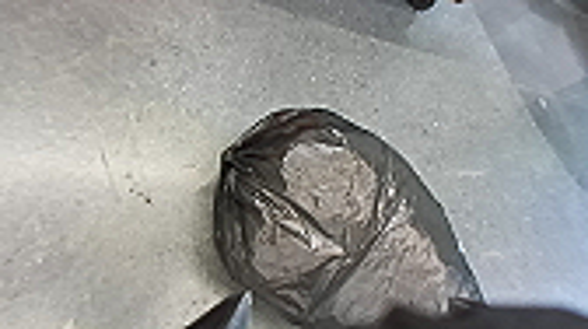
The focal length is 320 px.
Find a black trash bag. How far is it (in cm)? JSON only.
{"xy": [334, 243], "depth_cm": 36.3}
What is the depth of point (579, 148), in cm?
129.3
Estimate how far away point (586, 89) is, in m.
1.575
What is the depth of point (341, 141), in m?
0.385
